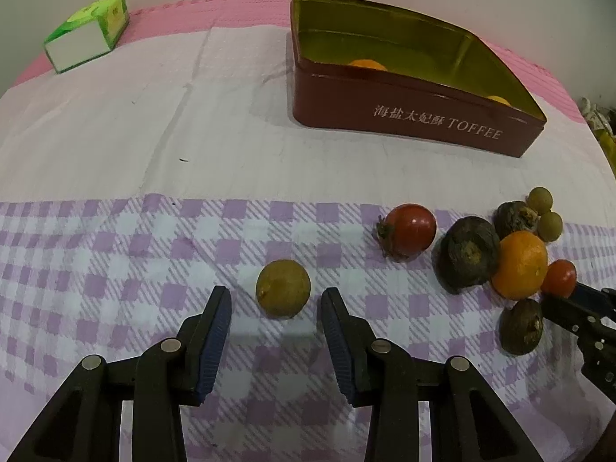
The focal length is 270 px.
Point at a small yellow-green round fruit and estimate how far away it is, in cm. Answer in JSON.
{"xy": [284, 281], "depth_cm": 11.2}
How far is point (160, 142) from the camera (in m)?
0.176
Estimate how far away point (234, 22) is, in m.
0.277
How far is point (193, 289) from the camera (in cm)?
13.1
